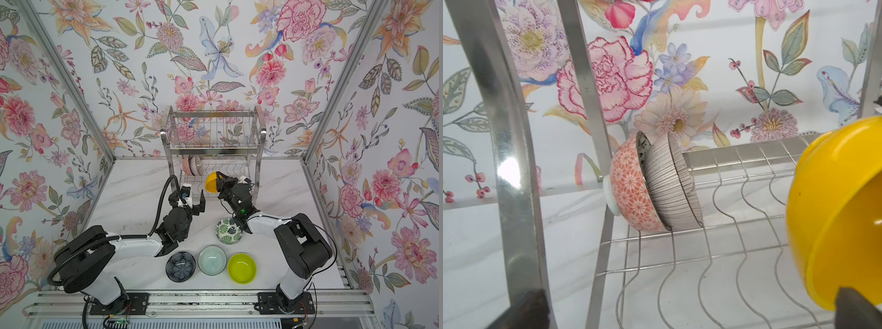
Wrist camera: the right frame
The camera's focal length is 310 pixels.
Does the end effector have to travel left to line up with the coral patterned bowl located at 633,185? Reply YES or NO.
YES.
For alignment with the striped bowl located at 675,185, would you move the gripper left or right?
Hmm, left.
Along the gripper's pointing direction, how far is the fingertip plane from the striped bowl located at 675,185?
It's 19.4 centimeters.
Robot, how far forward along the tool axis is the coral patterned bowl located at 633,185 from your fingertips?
19.5 centimeters from the fingertips.
